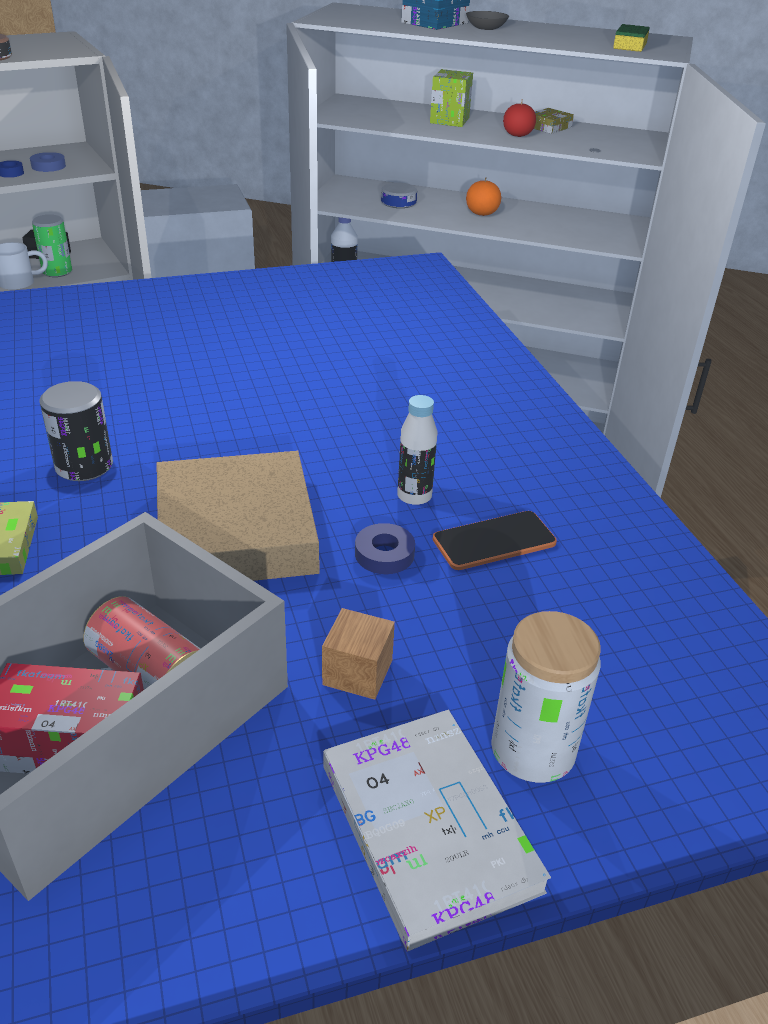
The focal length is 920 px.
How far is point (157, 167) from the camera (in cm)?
385.6
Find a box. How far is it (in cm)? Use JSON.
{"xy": [54, 709], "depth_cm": 80.8}
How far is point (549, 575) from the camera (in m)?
1.075
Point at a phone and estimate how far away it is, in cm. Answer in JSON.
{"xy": [493, 540], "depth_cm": 110.9}
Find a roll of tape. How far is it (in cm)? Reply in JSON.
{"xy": [384, 558], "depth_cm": 105.9}
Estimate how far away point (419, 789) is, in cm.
80.8
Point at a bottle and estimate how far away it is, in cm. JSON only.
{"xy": [417, 452], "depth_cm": 112.3}
